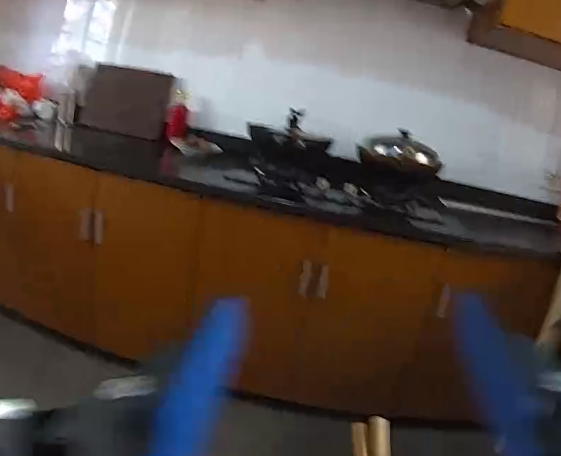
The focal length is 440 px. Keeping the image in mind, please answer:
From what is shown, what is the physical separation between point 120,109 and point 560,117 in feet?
6.271

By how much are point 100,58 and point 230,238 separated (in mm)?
1165

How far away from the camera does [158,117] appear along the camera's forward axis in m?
1.742

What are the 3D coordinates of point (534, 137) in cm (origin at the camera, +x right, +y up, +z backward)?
(107.3, 37.4, -161.5)

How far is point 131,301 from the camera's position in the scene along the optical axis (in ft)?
4.628

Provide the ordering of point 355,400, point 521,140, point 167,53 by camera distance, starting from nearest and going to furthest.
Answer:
point 355,400 < point 521,140 < point 167,53

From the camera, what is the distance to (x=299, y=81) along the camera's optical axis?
1.706m

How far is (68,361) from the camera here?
1.413 meters

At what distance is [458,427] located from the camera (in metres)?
1.415

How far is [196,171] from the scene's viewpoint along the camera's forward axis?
4.570 ft

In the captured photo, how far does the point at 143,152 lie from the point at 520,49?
4.900 ft

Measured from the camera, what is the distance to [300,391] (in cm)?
141.5

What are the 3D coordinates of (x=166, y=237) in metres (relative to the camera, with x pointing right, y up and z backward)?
(-0.356, -0.032, -1.331)

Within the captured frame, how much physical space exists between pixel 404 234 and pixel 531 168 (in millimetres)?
869

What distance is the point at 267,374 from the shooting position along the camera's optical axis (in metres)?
1.412

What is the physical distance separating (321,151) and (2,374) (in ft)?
4.403

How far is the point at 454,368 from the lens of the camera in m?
1.323

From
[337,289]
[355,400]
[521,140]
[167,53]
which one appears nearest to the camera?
[337,289]

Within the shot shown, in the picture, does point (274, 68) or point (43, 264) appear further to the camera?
point (274, 68)

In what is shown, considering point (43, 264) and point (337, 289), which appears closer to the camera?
point (337, 289)

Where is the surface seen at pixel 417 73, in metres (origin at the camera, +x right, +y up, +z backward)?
(0.545, 0.622, -1.631)

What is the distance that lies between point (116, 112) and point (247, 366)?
1.162m
